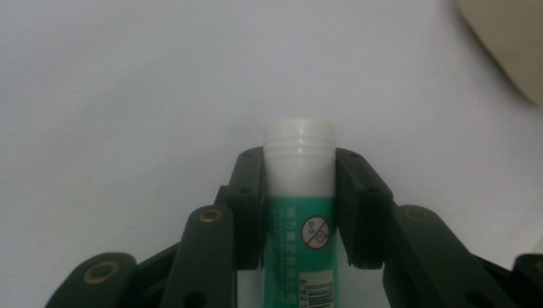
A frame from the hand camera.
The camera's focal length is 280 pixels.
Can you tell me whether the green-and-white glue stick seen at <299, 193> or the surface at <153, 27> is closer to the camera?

Closer: the green-and-white glue stick seen at <299, 193>

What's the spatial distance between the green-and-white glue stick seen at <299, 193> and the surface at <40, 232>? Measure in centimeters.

I'd say 9.7cm.

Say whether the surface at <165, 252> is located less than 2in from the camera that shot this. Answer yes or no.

no

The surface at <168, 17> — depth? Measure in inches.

The camera is 4.7in from the surface at <168, 17>.

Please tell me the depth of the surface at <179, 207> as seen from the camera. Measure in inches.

Roughly 4.2in from the viewpoint.

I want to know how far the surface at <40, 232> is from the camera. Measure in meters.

About 0.101m.

